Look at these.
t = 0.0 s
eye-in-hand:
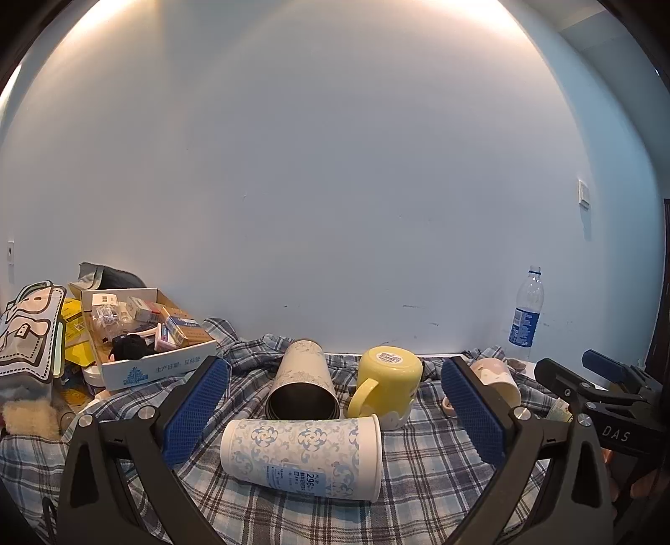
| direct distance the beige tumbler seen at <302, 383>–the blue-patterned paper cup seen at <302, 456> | 3.7 inches |
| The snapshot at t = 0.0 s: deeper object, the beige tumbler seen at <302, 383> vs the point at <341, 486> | the beige tumbler seen at <302, 383> |
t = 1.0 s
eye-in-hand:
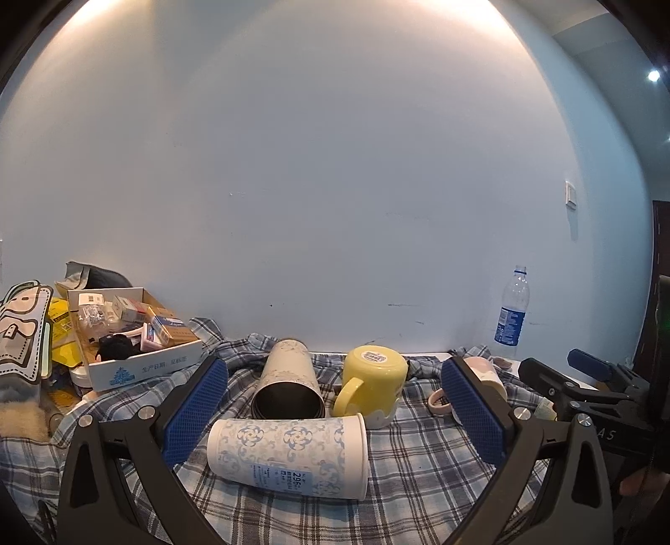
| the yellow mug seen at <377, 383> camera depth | 11.3 inches |
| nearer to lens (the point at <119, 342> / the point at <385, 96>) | the point at <119, 342> |
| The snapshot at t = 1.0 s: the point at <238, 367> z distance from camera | 15.0 inches |
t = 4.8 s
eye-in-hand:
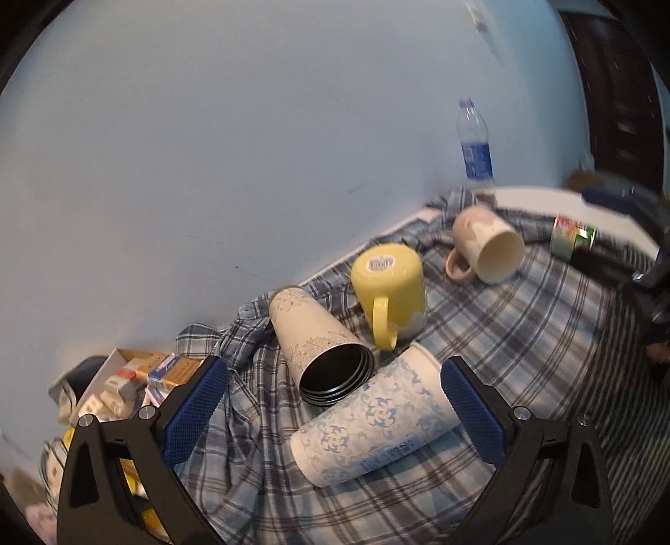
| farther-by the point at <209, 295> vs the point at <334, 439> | 9.3 inches |
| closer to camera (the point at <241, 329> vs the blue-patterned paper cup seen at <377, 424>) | the blue-patterned paper cup seen at <377, 424> |
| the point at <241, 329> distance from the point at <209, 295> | 3.7 inches |
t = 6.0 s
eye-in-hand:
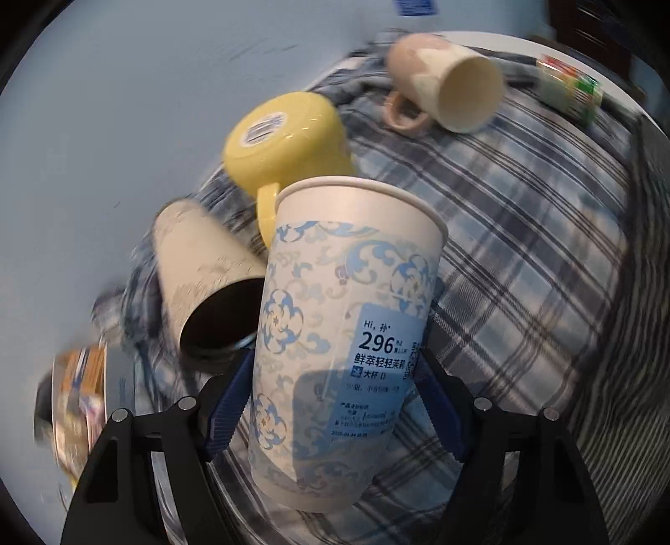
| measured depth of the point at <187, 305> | 4.8 inches |
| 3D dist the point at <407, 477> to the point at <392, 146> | 10.3 inches |
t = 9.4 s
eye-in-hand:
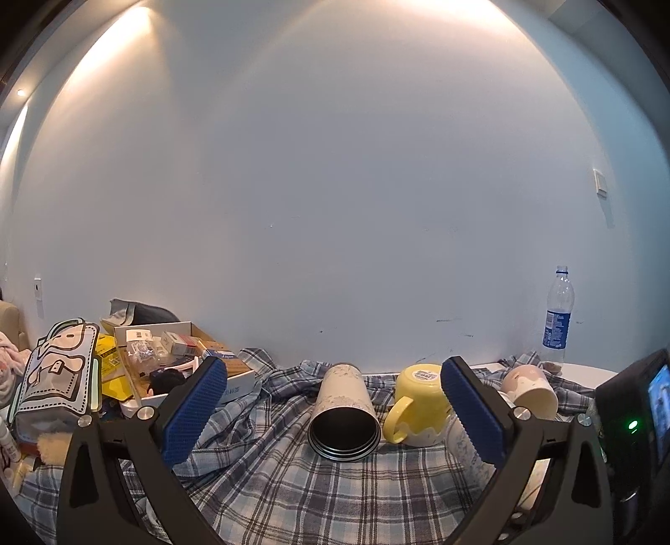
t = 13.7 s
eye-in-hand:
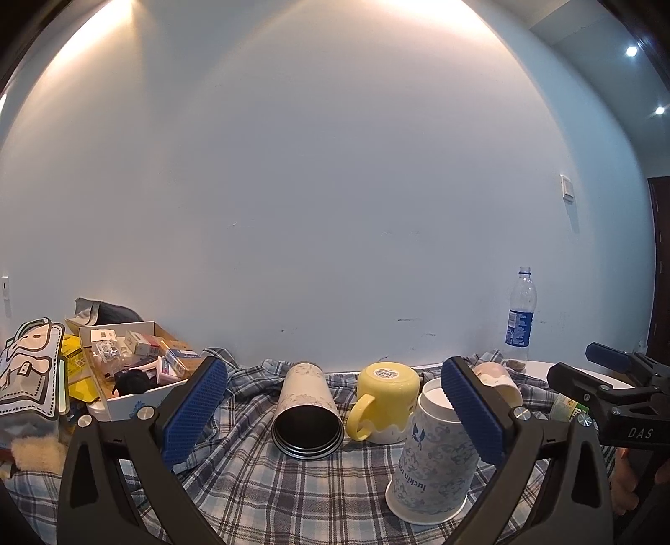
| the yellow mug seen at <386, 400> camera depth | 11.2 inches |
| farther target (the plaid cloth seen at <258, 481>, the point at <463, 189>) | the point at <463, 189> |
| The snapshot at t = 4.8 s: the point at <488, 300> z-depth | 11.7 inches |
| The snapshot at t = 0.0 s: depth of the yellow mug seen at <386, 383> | 11.2 inches |
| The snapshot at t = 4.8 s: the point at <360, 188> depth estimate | 18.4 inches |
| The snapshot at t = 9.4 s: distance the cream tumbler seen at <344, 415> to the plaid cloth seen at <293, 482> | 4.1 inches |
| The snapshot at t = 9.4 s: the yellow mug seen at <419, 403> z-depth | 10.7 inches |
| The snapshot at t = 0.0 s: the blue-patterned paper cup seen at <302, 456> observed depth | 6.6 inches |
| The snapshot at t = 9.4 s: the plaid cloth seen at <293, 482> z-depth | 8.4 inches |
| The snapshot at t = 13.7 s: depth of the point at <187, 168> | 17.1 inches |
